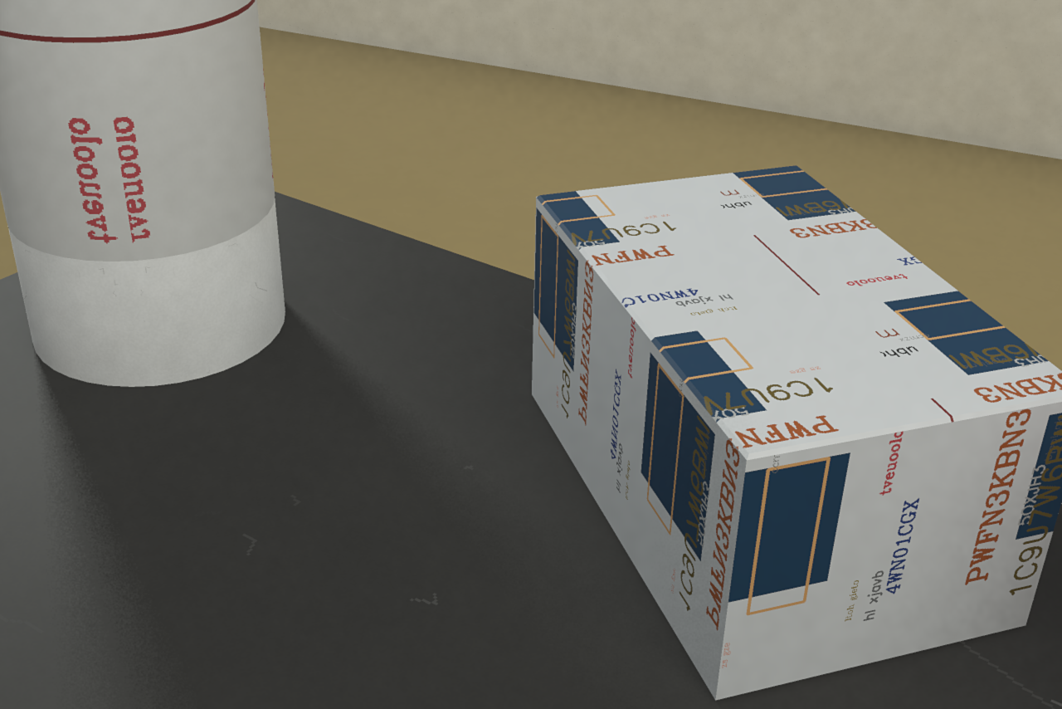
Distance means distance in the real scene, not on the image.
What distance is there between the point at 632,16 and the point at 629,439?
3.036 meters

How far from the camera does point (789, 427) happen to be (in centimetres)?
24.0

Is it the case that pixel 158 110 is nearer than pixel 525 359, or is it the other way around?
pixel 158 110

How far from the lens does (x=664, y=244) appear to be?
1.007ft

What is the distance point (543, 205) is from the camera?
0.327 meters

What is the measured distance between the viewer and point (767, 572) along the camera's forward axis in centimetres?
24.9

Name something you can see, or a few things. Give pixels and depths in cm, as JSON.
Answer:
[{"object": "box", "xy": [791, 423], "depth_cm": 24.1}]

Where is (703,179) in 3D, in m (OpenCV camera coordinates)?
(0.046, -0.047, 0.342)

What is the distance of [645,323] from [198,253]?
0.141 metres

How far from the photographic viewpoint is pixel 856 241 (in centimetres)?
31.1

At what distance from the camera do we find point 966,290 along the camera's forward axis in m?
2.353

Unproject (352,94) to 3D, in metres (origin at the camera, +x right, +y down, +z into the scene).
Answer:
(-0.450, -0.655, 3.205)

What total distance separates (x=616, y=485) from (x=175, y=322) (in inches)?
5.39

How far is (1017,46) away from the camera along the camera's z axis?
2846mm

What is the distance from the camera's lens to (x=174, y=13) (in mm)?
318

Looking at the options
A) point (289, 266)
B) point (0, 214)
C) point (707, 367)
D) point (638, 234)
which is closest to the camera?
point (707, 367)

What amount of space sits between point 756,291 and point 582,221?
2.06 inches

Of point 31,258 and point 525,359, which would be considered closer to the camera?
point 31,258
